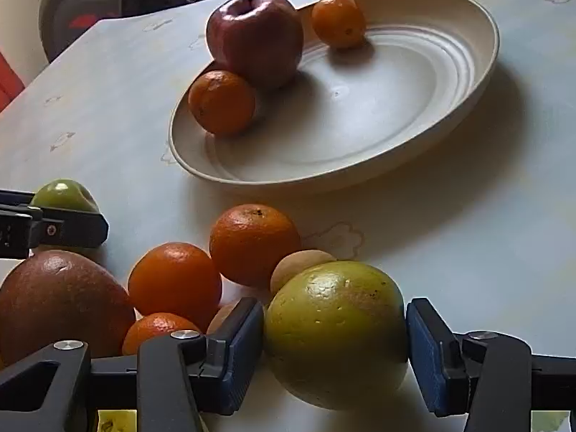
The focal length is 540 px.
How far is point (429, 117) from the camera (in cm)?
26.8
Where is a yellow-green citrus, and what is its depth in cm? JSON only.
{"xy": [335, 334], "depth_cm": 12.2}
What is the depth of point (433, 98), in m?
0.278
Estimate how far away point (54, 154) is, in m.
0.403
